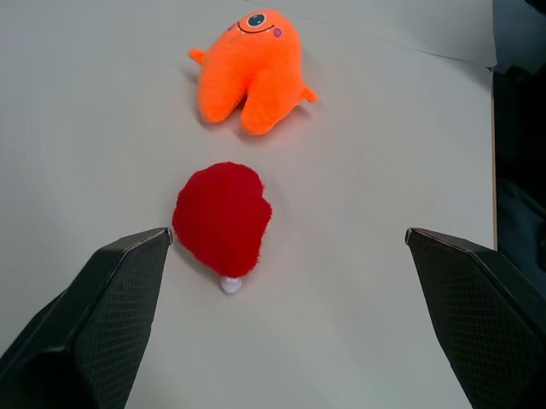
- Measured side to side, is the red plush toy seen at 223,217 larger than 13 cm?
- No.
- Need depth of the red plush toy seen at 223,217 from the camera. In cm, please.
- Roughly 21.2 cm.
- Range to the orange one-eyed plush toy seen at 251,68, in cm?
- Roughly 27.3 cm.
